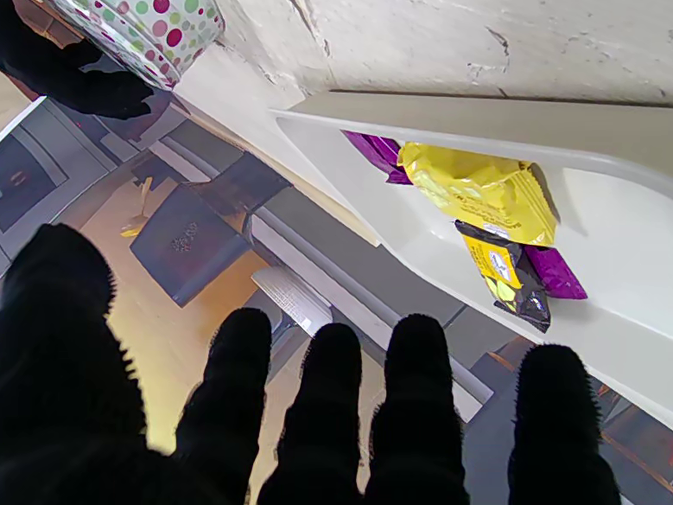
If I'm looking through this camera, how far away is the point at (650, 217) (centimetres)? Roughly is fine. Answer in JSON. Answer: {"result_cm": 21}
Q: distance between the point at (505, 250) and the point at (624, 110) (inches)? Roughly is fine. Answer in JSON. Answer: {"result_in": 6}
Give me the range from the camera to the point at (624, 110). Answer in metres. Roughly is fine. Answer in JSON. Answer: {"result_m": 0.16}
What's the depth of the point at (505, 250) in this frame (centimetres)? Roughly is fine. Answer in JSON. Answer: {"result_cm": 30}
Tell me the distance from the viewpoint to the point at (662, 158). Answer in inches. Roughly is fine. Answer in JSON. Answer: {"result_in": 5}
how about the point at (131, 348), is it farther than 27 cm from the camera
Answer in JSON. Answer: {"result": true}
